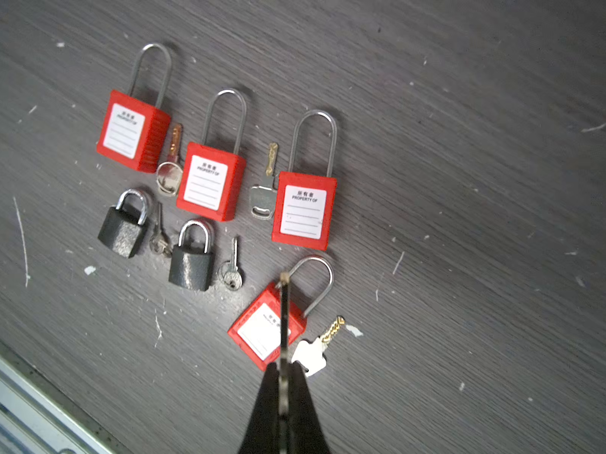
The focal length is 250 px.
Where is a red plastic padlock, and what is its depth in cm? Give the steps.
Pixel: (210, 186)
Edges: (204, 216), (229, 88)
Apparent size = sqrt((229 - 204)^2 + (216 - 88)^2) = 130 px
True size ≈ 9.3 cm
Distance = focal length * true size / apparent size = 250 * 9.3 / 130 = 17.9 cm
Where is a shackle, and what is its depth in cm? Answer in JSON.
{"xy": [316, 111], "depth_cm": 17.4}
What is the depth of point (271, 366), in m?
0.092
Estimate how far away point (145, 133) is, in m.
0.185
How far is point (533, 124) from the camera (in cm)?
16.1
